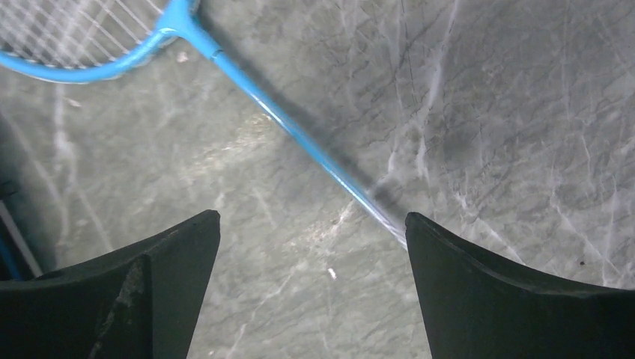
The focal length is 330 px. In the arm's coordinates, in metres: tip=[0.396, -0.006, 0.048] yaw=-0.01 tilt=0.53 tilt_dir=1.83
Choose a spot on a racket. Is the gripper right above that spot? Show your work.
Racket: at (73, 41)
Going straight down, the gripper lands at: (324, 185)
Gap right in the image ≈ -0.139 m
Gap up in the image ≈ 0.078 m
Image right, in the arm's axes = (cos(yaw), sin(yaw)) = (cos(-0.01), sin(-0.01)) = (1.000, -0.010)
Image up, in the arm's axes = (-sin(yaw), cos(yaw)) = (0.010, 1.000)
Move = gap right * image right + gap up * image up = -0.139 * (1.000, -0.010) + 0.078 * (0.010, 1.000) = (-0.138, 0.079) m
Goal = tip + move = (0.396, -0.006) + (-0.138, 0.079) = (0.258, 0.073) m
Length of the move = sqrt((-0.138)^2 + 0.079^2) = 0.159 m
Lined up (within 0.02 m)? 0.159 >= 0.02, so no
